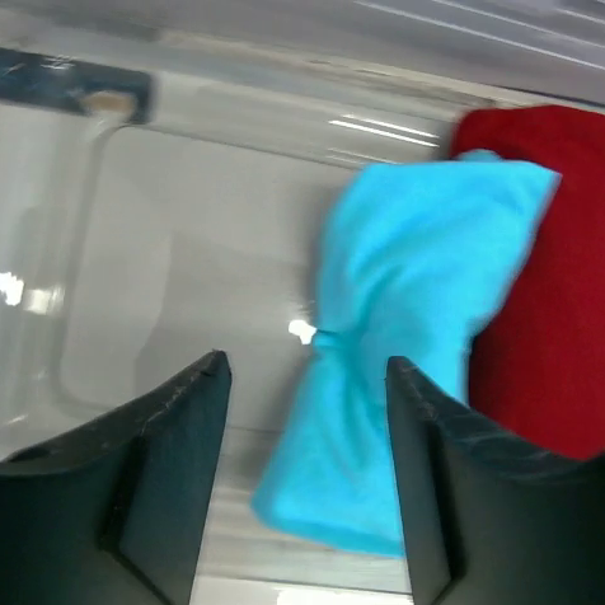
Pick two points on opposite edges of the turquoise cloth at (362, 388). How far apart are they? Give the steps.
True size ~ 21.0 cm
Edges: (301, 537), (458, 160)
Apparent size = sqrt((458 - 301)**2 + (537 - 160)**2) = 408 px
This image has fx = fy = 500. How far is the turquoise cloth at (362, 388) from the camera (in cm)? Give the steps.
Depth = focal length * true size / apparent size = 500 * 21.0 / 408 = 25.7 cm
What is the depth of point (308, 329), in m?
0.314
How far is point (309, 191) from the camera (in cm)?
31.8
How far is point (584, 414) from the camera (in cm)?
27.0
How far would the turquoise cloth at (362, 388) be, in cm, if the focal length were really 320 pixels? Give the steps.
Depth = focal length * true size / apparent size = 320 * 21.0 / 408 = 16.5 cm
